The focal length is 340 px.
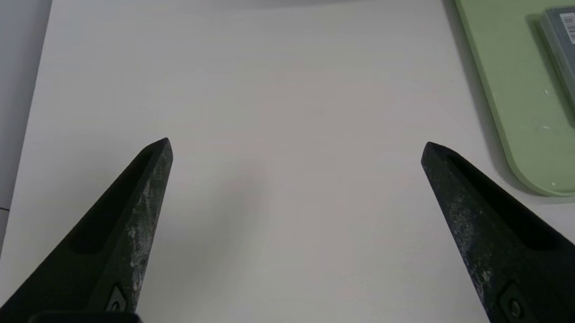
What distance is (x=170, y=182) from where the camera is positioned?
28.5 centimetres

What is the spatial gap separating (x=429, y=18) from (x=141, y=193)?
1.133 feet

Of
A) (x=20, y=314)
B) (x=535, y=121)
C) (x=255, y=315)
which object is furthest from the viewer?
(x=535, y=121)

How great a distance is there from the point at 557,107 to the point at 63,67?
18.33 inches

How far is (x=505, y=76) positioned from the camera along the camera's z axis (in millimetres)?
315

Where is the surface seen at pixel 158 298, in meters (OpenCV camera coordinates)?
(-0.099, 0.106, 0.253)

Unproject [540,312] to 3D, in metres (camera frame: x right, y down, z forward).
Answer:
(0.051, 0.031, 0.071)

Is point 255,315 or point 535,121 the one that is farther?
point 535,121

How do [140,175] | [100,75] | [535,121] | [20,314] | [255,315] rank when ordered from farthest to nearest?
[100,75]
[535,121]
[255,315]
[140,175]
[20,314]

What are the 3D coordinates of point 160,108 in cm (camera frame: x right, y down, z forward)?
(-11.9, -5.0, 31.0)

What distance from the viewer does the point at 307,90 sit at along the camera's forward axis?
31.5 centimetres

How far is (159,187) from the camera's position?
0.108m

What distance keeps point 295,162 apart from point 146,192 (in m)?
0.202

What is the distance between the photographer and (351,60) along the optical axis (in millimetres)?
326

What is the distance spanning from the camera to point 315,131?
0.986 feet

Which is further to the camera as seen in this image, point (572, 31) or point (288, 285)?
point (572, 31)

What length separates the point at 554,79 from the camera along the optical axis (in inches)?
12.34

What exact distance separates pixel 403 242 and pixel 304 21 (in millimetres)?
231

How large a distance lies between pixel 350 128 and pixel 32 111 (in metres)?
0.301

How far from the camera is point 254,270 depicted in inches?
10.26

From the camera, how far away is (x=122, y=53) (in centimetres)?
33.2

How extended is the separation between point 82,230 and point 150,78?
0.909 ft

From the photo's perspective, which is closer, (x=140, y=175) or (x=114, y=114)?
(x=140, y=175)
